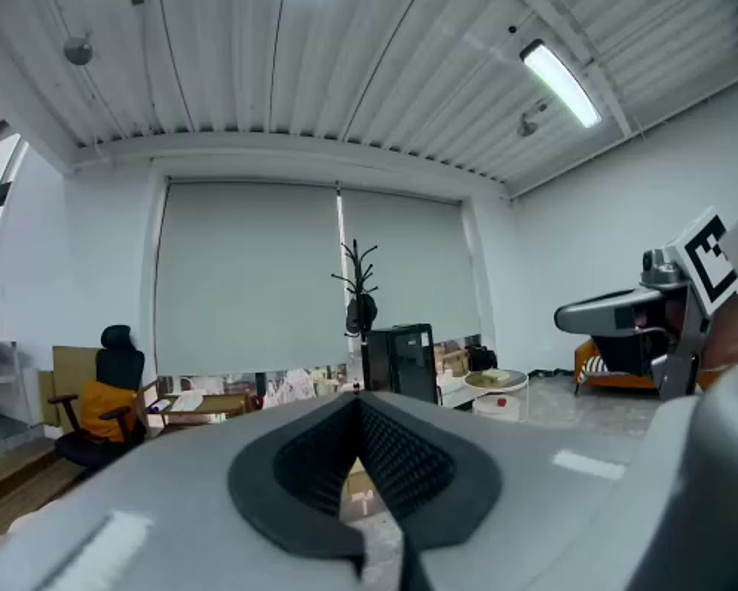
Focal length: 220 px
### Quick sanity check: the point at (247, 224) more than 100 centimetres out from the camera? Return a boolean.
true

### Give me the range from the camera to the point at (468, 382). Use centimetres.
Somewhere near 203.8 centimetres.

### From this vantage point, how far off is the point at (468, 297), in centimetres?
Its depth is about 282.6 centimetres.

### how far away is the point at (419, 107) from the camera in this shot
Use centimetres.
168.6 centimetres, roughly.

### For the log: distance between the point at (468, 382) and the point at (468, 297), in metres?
Close to 1.185 metres.

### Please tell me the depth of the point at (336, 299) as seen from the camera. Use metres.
Maybe 2.143 metres.

